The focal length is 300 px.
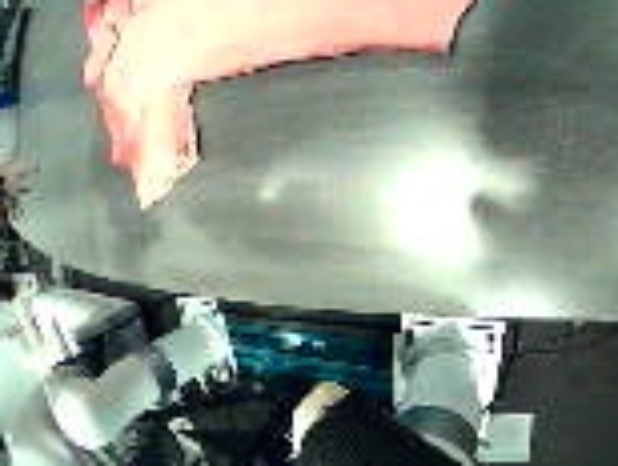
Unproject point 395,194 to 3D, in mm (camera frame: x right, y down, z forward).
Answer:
(78, -36, 273)

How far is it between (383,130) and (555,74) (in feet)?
0.514

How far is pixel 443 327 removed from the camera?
0.342 m

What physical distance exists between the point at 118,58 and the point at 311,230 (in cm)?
41.7

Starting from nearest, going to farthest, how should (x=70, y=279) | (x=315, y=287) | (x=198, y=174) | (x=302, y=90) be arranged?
(x=302, y=90) < (x=315, y=287) < (x=198, y=174) < (x=70, y=279)

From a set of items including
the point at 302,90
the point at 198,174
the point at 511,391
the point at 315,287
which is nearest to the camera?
the point at 302,90

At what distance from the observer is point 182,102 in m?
0.374

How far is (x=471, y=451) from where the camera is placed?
202 mm

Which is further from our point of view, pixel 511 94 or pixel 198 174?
pixel 198 174

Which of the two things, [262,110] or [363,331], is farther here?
[363,331]

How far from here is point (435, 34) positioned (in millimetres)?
218

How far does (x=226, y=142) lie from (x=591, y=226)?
0.379 m

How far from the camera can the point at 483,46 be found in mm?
213

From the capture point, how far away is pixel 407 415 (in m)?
0.250

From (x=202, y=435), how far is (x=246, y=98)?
0.531 m

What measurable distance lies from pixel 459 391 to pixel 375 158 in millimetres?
251

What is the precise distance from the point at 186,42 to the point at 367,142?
26.8 cm

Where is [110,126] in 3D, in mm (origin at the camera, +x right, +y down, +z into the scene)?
(-326, -188, 448)

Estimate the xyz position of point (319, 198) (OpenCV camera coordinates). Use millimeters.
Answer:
(10, -35, 312)

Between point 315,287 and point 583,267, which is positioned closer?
point 583,267

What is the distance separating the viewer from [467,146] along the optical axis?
235 millimetres

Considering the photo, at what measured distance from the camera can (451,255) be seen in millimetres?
256

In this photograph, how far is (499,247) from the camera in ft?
0.766
